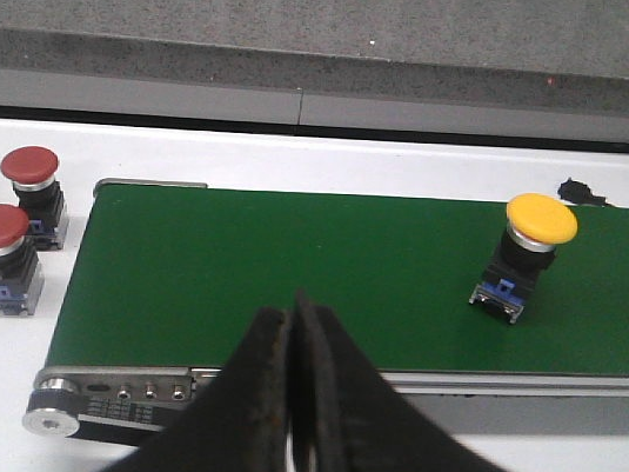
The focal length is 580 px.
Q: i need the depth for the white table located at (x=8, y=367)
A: 14.7 inches
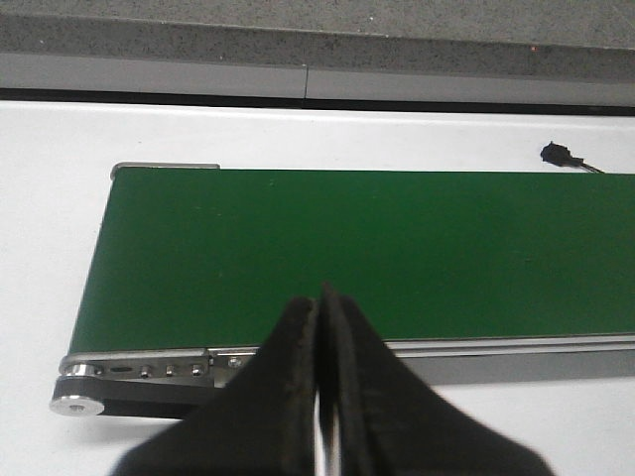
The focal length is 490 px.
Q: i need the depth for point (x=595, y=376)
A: 14.8 inches
